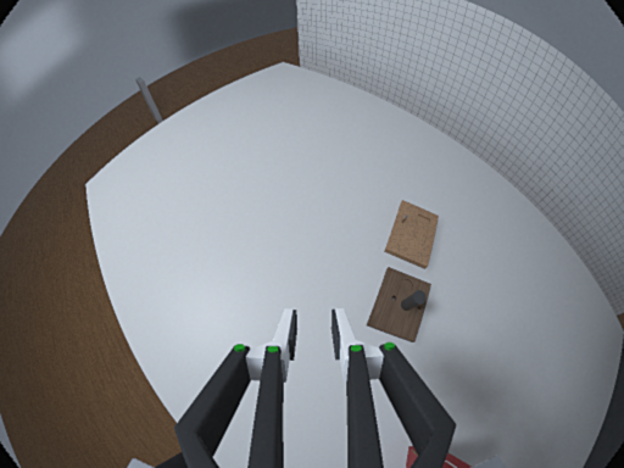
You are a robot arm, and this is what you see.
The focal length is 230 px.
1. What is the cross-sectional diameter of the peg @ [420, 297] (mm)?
21 millimeters
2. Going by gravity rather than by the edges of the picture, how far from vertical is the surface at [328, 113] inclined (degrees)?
90°
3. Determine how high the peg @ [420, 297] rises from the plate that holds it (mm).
56 millimeters
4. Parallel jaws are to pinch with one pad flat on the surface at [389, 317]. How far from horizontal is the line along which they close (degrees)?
90°
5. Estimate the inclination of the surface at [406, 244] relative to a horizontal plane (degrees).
1°
